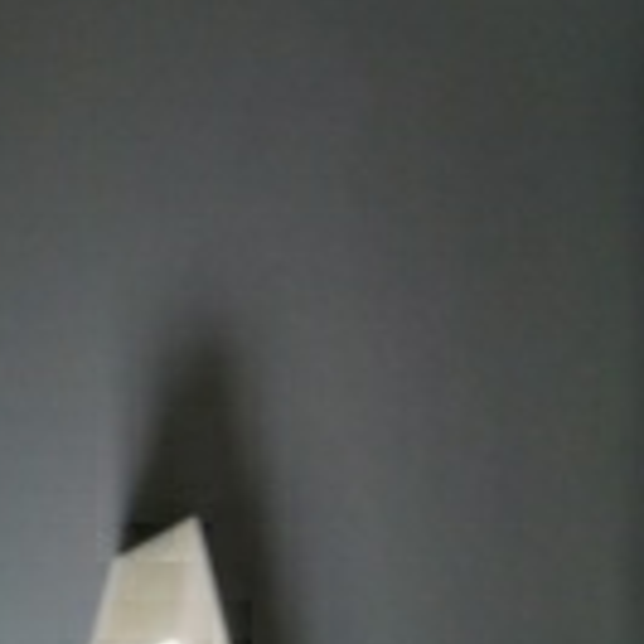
pixel (322, 36) camera range = 15.8 cm
pixel (113, 297) camera range = 16.7 cm
pixel (249, 559) camera range = 17.9 cm
pixel (564, 593) camera range = 18.2 cm
pixel (617, 60) camera range = 16.0 cm
pixel (355, 12) camera range = 15.7 cm
